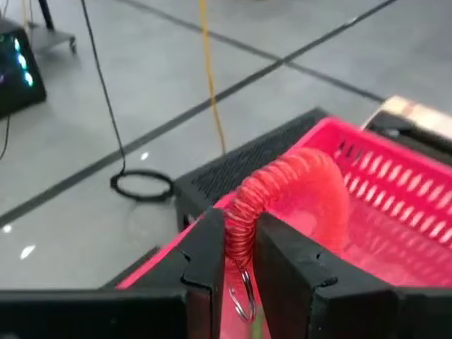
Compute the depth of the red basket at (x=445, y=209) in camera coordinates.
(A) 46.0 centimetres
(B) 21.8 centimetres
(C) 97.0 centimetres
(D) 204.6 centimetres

B

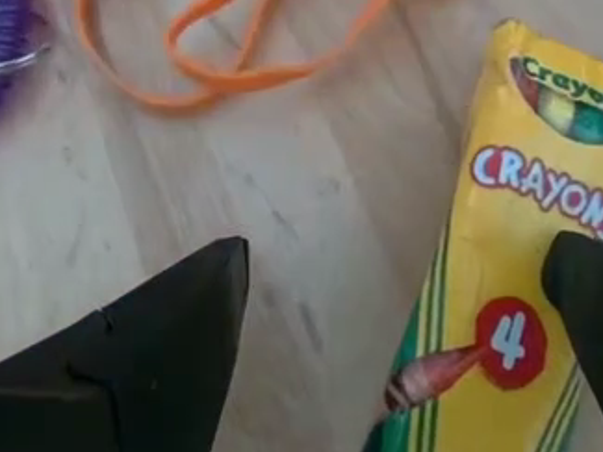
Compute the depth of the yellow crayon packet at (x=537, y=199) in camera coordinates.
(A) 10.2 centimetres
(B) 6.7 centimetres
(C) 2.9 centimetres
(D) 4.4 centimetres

A

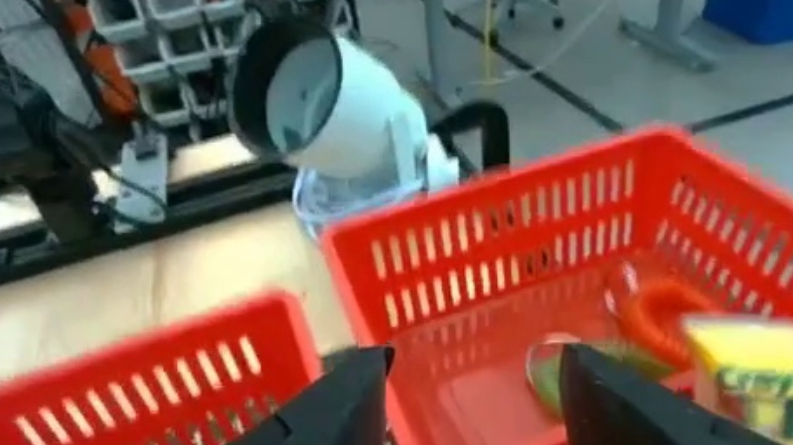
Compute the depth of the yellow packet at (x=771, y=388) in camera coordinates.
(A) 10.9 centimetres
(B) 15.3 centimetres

A

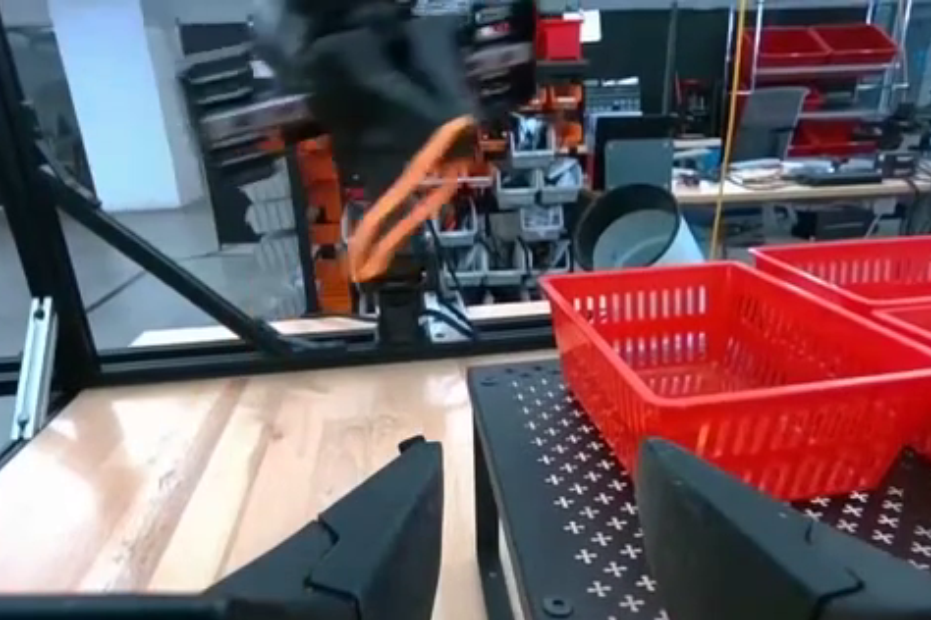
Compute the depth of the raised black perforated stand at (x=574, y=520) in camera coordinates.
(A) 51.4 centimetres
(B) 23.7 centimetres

B

